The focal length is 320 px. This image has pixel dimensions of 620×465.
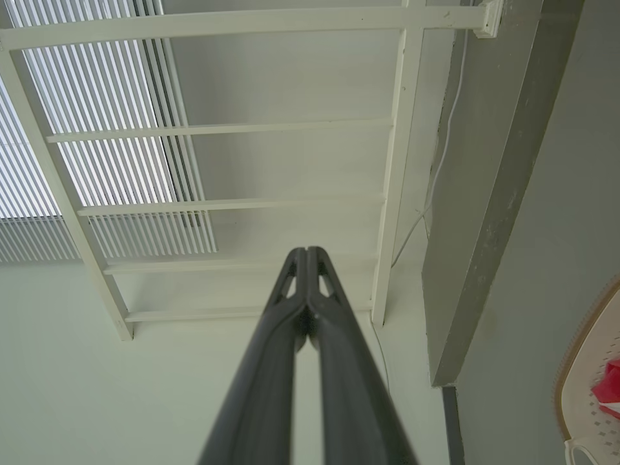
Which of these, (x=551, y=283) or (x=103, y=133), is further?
(x=103, y=133)

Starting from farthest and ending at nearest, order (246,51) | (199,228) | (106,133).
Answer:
(199,228) > (246,51) > (106,133)

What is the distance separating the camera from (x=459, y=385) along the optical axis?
101.3 centimetres

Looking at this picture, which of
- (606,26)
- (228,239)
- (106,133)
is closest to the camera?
(606,26)

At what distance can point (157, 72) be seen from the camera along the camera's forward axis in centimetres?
72.3

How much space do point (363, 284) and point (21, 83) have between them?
104.5cm

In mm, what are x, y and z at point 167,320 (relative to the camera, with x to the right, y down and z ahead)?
(-503, 312, 1095)

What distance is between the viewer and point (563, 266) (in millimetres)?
594

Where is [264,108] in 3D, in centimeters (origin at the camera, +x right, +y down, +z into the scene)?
(-13.4, -36.6, 92.4)

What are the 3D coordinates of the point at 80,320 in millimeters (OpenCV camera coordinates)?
(-833, 321, 1098)

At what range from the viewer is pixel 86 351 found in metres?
1.06

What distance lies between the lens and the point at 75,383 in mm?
1022

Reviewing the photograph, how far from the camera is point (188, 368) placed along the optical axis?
1045 millimetres

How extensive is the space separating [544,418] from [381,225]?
54.9cm

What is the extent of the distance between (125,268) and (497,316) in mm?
1060

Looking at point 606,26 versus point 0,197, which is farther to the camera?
point 0,197

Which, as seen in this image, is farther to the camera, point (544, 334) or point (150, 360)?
point (150, 360)

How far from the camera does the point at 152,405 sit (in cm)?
100.4

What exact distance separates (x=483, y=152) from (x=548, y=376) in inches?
18.95

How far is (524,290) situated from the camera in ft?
2.31

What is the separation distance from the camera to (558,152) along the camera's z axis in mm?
589

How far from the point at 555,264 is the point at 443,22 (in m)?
0.52

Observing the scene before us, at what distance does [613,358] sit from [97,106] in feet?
3.61
